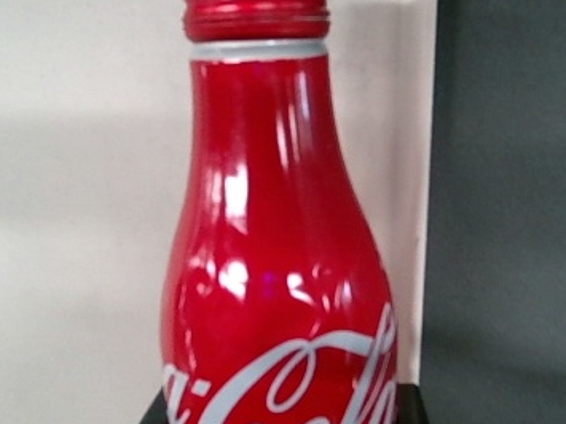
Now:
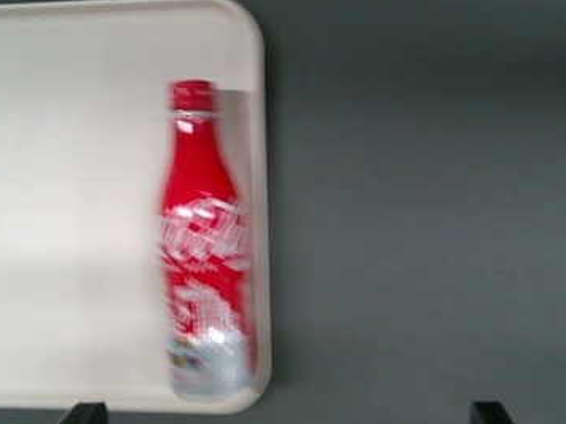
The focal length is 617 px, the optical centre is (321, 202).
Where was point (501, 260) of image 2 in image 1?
out of view
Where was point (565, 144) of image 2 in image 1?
out of view
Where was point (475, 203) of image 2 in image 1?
out of view
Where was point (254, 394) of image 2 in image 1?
out of view
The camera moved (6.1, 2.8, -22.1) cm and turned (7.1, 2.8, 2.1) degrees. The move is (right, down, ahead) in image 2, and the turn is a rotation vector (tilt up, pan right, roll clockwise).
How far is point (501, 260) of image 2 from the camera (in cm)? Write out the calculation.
In image 1: out of view, so can't triangulate
Depth ≈ 39.2 cm
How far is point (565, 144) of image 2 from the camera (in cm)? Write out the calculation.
In image 1: out of view, so can't triangulate
Depth ≈ 38.4 cm
